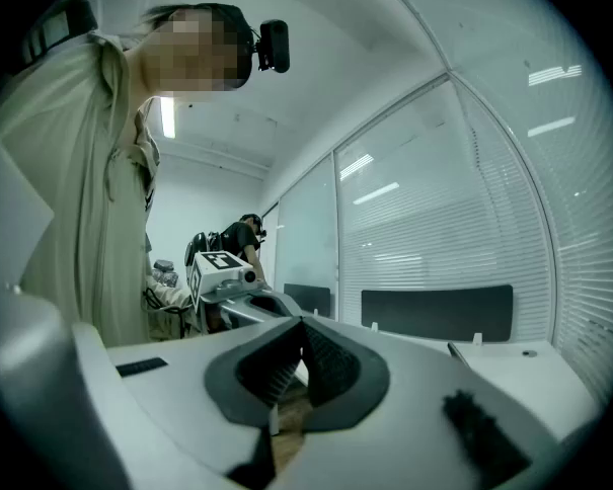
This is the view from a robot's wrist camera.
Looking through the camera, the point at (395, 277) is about 31.6 inches away.
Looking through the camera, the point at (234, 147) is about 98.1 inches away.
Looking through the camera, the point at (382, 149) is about 37.1 inches away.
